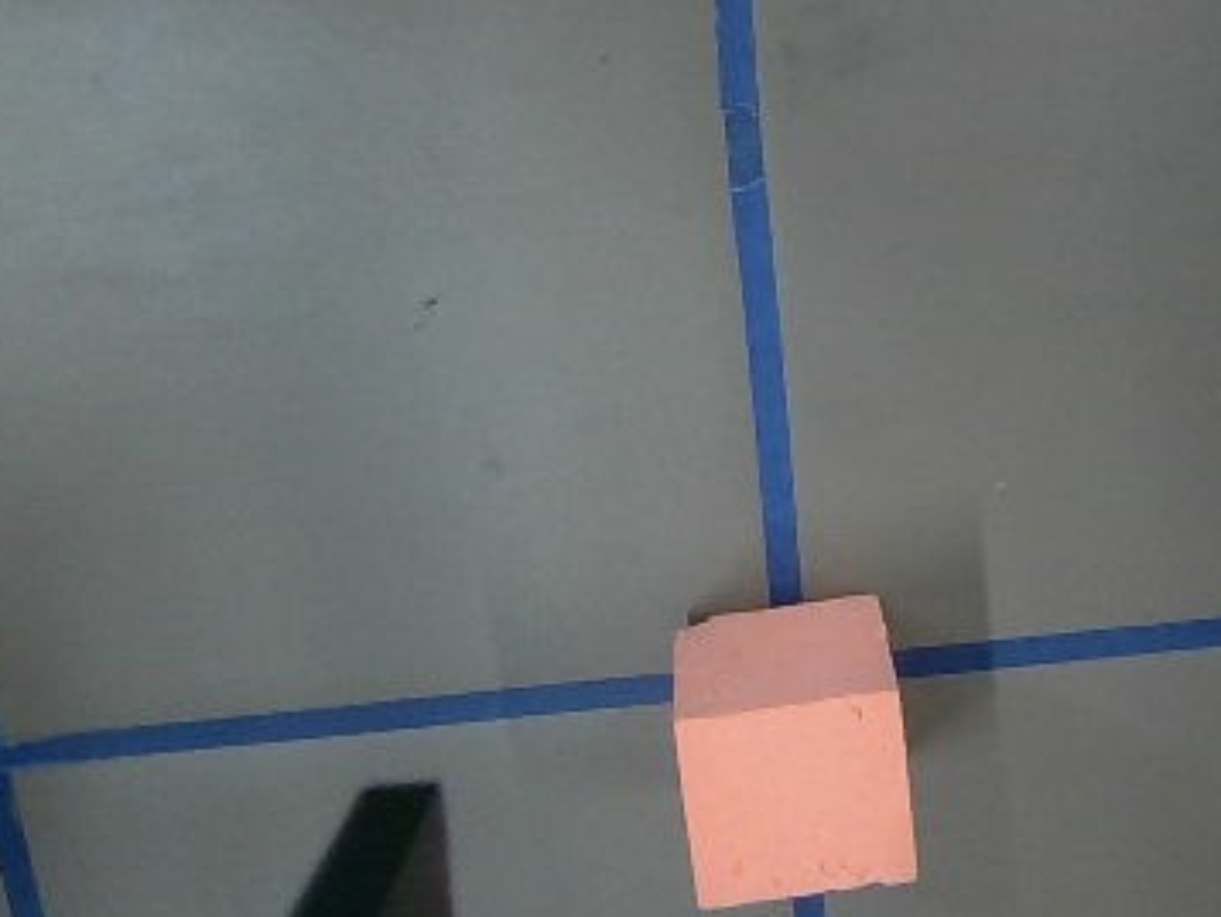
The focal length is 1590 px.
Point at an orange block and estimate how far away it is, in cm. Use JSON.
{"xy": [791, 764], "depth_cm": 42.9}
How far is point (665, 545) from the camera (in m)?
0.476
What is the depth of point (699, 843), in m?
0.434
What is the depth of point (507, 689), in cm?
48.5
